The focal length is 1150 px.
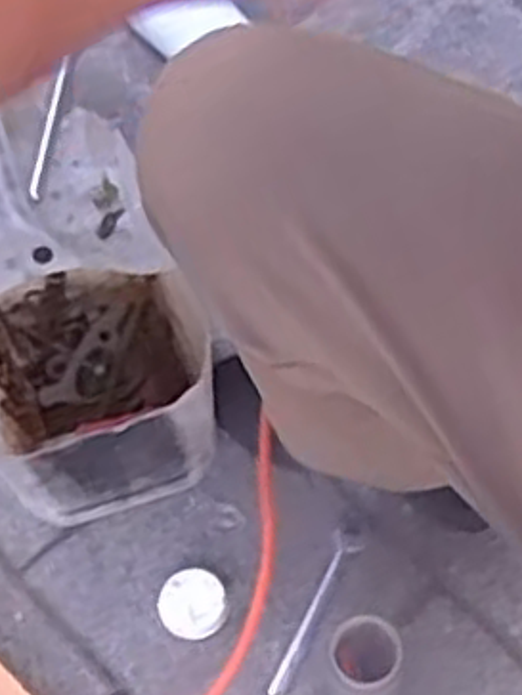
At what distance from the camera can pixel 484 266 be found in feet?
1.707

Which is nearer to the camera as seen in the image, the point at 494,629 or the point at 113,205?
the point at 113,205

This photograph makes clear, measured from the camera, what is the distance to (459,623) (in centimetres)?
93.7

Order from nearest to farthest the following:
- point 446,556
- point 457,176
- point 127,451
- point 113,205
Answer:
point 457,176, point 113,205, point 127,451, point 446,556

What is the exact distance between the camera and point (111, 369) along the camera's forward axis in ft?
3.338

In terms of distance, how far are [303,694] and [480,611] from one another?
163 millimetres

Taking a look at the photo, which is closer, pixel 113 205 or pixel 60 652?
pixel 113 205

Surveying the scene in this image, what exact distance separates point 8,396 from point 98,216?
0.882 ft

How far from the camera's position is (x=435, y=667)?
92.2cm

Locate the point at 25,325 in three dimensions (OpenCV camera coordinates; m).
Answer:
(-0.204, -0.018, 1.033)

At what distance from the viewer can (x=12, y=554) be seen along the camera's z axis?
3.192 feet

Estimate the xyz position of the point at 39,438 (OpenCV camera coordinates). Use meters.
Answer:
(-0.184, 0.077, 0.979)

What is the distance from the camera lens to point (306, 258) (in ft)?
1.714

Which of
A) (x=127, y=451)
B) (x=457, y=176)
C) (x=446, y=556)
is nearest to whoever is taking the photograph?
(x=457, y=176)

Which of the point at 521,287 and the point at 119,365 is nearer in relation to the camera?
the point at 521,287

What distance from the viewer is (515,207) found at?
0.514 metres

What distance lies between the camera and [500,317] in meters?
0.528

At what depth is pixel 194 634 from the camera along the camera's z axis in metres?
0.943

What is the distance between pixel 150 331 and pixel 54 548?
20.7cm

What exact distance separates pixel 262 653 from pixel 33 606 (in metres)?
0.194

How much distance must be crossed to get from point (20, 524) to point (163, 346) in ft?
0.643

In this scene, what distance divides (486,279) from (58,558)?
56.7cm

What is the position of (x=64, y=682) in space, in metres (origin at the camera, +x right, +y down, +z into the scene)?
(-0.159, 0.272, 0.934)
